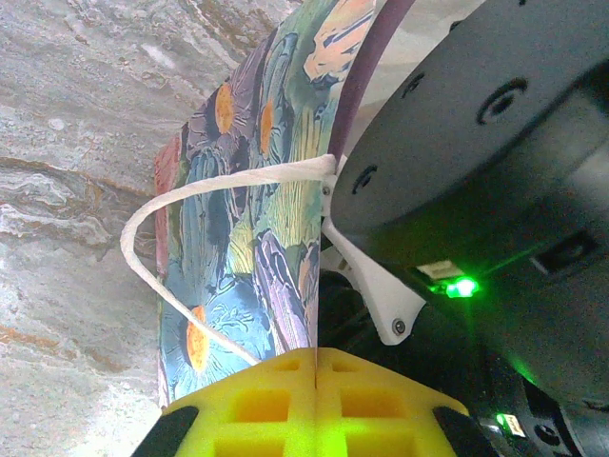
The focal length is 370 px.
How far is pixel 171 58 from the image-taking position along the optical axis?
1.183 feet

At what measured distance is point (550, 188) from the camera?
0.046 meters

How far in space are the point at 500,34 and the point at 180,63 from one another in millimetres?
366

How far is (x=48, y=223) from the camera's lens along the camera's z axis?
286mm

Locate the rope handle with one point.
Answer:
(129, 252)

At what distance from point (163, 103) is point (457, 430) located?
0.365 m

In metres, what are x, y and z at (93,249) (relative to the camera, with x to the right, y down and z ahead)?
(-0.173, 0.017, 0.298)

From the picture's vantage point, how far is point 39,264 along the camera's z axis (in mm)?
278

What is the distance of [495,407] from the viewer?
10.8 cm

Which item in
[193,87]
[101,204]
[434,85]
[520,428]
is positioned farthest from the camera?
[193,87]

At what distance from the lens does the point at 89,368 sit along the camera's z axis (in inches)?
11.11

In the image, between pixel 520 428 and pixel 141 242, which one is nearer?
pixel 520 428

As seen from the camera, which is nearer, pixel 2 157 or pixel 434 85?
pixel 434 85

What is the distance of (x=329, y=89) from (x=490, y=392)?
9.8cm

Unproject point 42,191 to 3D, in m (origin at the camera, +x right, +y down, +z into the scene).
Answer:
(-0.208, -0.029, 0.288)

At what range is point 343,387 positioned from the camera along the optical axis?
0.229ft

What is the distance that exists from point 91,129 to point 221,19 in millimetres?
186

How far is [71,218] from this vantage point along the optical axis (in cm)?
29.4
